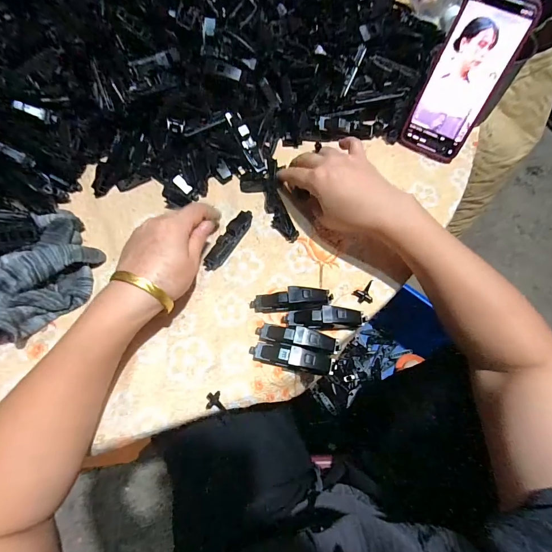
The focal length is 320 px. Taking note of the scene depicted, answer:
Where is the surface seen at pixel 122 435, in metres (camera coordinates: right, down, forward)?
(-0.134, 0.142, 0.280)

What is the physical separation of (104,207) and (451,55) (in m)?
0.432

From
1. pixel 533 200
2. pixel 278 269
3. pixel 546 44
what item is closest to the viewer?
pixel 278 269

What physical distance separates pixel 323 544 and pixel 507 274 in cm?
126.2

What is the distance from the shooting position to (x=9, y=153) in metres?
0.350

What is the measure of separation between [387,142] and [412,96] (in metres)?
0.058

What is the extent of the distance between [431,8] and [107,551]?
4.559 ft

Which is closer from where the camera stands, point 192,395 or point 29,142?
point 192,395

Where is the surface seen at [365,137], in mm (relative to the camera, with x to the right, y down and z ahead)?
(120, -180, 430)

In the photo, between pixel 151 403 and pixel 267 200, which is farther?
pixel 267 200

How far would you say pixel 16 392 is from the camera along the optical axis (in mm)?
244

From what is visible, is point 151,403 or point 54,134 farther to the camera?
point 54,134

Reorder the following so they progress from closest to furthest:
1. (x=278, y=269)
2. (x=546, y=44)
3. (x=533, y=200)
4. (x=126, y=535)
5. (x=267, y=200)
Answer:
(x=278, y=269) → (x=267, y=200) → (x=546, y=44) → (x=126, y=535) → (x=533, y=200)

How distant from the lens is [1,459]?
0.736 ft

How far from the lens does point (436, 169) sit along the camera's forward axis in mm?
407

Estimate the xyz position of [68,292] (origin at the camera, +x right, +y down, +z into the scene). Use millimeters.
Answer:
(-205, 19, 328)

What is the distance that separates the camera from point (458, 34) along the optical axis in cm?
35.9

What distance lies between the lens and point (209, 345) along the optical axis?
12.42 inches

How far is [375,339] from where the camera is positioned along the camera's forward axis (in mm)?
1071

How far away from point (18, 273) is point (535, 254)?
1479mm

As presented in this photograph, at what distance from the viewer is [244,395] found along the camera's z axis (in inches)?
11.61

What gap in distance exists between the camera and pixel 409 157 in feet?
1.365

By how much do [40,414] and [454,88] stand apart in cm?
51.6
